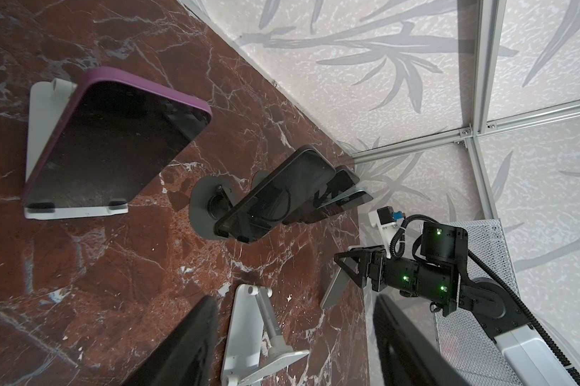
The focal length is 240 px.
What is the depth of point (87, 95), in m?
0.116
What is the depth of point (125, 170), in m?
0.180
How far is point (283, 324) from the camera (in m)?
0.417
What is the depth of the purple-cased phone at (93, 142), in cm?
16.6
